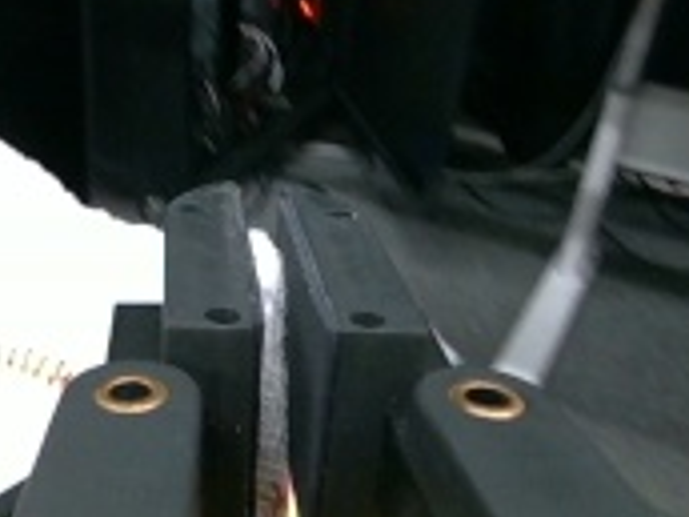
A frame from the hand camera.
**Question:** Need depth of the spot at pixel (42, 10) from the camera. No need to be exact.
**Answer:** 128cm or so.

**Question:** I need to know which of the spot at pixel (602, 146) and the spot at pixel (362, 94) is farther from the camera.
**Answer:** The spot at pixel (362, 94).

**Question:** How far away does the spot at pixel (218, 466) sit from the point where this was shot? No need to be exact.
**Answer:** 8cm.

